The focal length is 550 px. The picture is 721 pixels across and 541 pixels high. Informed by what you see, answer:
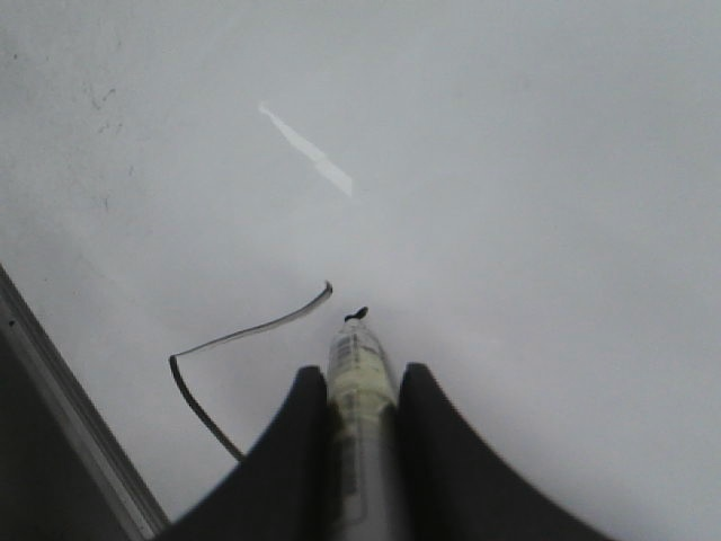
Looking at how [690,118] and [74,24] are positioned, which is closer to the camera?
[690,118]

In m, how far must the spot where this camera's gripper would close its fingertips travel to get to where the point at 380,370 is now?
0.018

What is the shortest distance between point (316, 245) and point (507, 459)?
96 mm

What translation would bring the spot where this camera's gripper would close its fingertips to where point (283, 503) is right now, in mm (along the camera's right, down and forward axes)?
(-11, -2, -49)

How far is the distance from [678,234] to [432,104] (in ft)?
0.272

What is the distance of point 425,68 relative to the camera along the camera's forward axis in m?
0.183

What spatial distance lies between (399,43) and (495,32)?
0.033 m

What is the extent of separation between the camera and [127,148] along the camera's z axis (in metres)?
0.246

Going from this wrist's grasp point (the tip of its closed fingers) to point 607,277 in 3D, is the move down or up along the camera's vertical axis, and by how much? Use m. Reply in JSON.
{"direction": "up", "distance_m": 0.026}

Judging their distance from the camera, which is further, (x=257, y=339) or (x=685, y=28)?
(x=257, y=339)

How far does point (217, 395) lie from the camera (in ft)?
0.726

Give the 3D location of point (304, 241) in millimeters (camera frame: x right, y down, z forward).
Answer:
(-22, -6, 204)

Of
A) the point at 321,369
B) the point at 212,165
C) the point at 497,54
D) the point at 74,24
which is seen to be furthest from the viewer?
the point at 74,24

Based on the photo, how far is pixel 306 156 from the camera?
0.204m

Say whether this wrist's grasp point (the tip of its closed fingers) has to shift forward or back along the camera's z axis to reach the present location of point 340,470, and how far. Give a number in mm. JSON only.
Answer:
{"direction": "back", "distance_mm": 35}

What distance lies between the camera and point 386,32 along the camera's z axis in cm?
19.0

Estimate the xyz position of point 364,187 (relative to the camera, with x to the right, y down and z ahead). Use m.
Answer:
(0.000, -0.025, 0.193)

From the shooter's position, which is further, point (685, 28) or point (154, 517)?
point (154, 517)

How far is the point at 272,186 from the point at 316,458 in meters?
0.144

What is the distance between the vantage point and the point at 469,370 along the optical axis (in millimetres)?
175

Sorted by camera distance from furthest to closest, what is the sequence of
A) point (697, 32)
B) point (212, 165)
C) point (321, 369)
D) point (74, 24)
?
1. point (74, 24)
2. point (212, 165)
3. point (321, 369)
4. point (697, 32)

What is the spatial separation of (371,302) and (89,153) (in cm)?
15.8

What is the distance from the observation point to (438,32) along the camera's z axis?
18.1 centimetres

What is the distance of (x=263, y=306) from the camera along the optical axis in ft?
0.699

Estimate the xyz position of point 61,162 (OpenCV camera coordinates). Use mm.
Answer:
(-144, -46, 265)

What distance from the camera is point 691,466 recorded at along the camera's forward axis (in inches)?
5.78

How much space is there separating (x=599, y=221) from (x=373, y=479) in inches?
4.53
